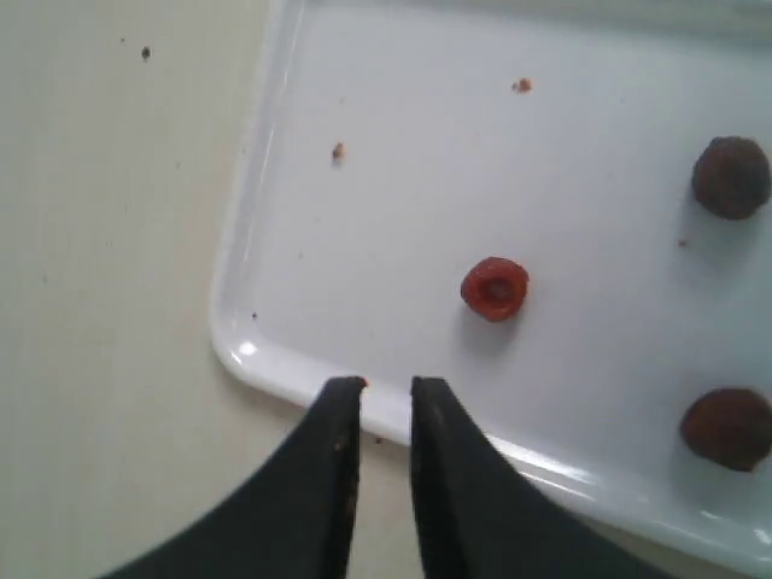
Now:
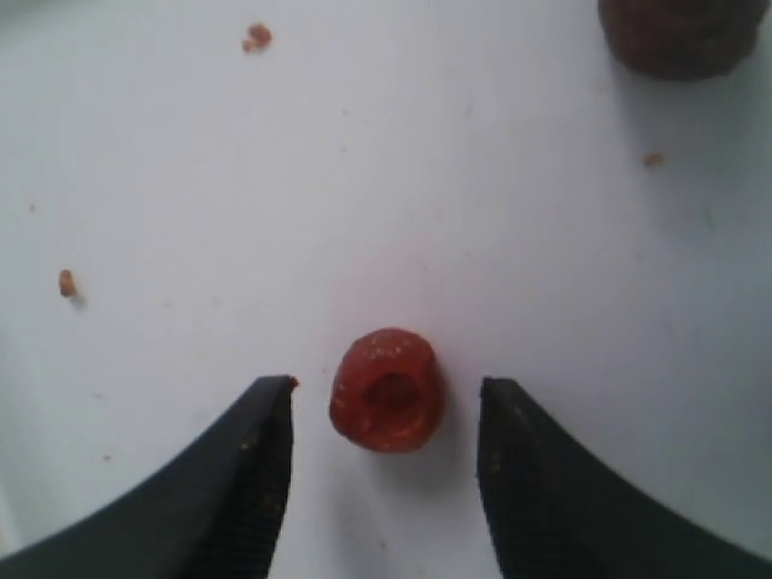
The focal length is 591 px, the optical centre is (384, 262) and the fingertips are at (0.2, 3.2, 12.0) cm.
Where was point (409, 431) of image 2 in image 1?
[497, 311]
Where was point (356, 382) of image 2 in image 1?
[481, 275]
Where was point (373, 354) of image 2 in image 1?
[498, 265]
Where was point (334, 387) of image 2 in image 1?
[467, 271]
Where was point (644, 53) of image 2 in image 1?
[704, 192]
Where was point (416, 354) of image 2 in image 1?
[520, 276]
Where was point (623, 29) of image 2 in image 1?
[700, 177]
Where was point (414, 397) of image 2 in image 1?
[507, 298]
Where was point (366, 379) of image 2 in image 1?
[487, 275]
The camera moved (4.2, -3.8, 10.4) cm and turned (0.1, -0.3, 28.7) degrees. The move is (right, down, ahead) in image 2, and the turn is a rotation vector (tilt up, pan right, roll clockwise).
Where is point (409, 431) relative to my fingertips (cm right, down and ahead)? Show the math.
Same point in image 1: (497, 311)
Lens distortion: small
Without the rotation = (497, 311) rotated by (-0.1, 0.3, -28.7) degrees = (510, 251)
Shift in y = 251 - 431 = -180 px
Pixels from centre = 251 - 262 = -11 px
Depth = (focal length · move down - pixels from centre · move ahead) / shift = (591 · (-3.8) - (-11) · 10.4) / (-180) = (-2245.8 - (-114.4)) / (-180) = -2131.4 / (-180) = 11.8 cm
Right of the camera = (x - centre x) · depth / focal length = (409 - 384) · 11.8 / 591 = 0.5 cm
Down from the camera = (y - centre y) · depth / focal length = (431 - 262) · 11.8 / 591 = 3.4 cm
From the fingertips = (right, down, depth) - fingertips = (0.5, 3.4, 11.8) - (0.2, 3.2, 12.0) = (0.3, 0.2, -0.2) cm
If I closed now, would that point be between the fingertips? yes
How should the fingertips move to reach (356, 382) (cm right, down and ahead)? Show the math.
Same point in image 1: (481, 275)
Lens distortion: small
Without the rotation = (481, 275) rotated by (-0.1, 0.3, -28.7) degrees = (479, 227)
Shift in y = 227 - 382 = -155 px
Pixels from centre = 227 - 262 = -35 px
Depth = (focal length · move down - pixels from centre · move ahead) / shift = (591 · (-3.8) - (-35) · 10.4) / (-155) = (-2245.8 - (-364)) / (-155) = -1881.8 / (-155) = 12.1 cm
Right of the camera = (x - centre x) · depth / focal length = (356 - 384) · 12.1 / 591 = -0.6 cm
Down from the camera = (y - centre y) · depth / focal length = (382 - 262) · 12.1 / 591 = 2.5 cm
From the fingertips = (right, down, depth) - fingertips = (-0.6, 2.5, 12.1) - (0.2, 3.2, 12.0) = (-0.8, -0.7, 0.1) cm
If I closed now, would that point be between the fingertips? yes
